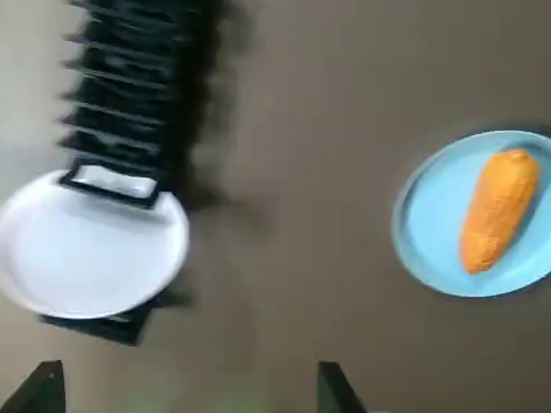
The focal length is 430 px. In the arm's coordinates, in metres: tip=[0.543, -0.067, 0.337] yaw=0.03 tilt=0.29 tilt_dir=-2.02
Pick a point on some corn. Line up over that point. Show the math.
Corn: at (507, 183)
Where the gripper would land: (252, 154)
Gap right in the image ~ 0.243 m
Gap up in the image ~ -0.010 m
Image right, in the arm's axes = (cos(yaw), sin(yaw)) = (cos(0.03), sin(0.03)) = (1.000, 0.030)
Image up, in the arm's axes = (-sin(yaw), cos(yaw)) = (-0.030, 1.000)
Move = gap right * image right + gap up * image up = 0.243 * (1.000, 0.030) + (-0.010) * (-0.030, 1.000) = (0.243, -0.003) m
Target = tip + move = (0.543, -0.067) + (0.243, -0.003) = (0.786, -0.070) m
Length of the move = sqrt(0.243**2 + (-0.003)**2) = 0.243 m
Already lined up (within 0.02 m)? 0.243 >= 0.02, so no
